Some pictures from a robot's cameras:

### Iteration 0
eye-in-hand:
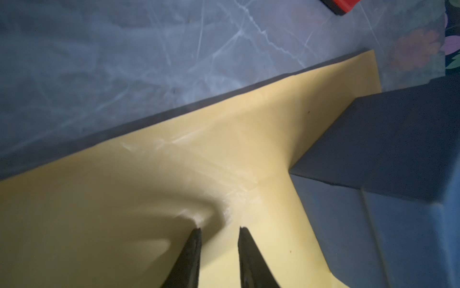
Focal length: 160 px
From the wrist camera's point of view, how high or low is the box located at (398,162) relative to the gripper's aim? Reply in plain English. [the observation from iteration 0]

Shift 4.0 cm up to line up.

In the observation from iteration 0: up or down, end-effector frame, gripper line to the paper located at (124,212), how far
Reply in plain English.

2.4 cm up in the tool frame.


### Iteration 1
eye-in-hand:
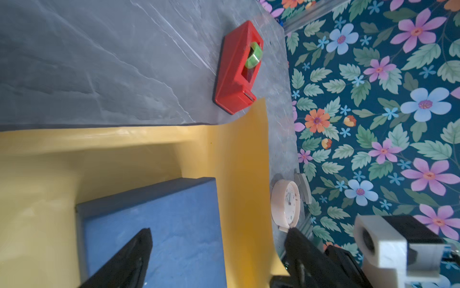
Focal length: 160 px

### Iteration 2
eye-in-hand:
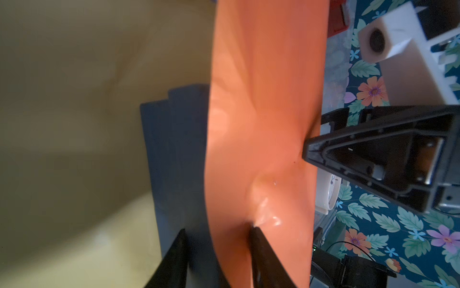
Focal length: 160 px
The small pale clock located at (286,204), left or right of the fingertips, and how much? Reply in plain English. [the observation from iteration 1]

It's 19.0 cm right.

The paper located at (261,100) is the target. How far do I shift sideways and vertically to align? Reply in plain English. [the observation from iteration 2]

About 1.8 cm right and 7.3 cm up.

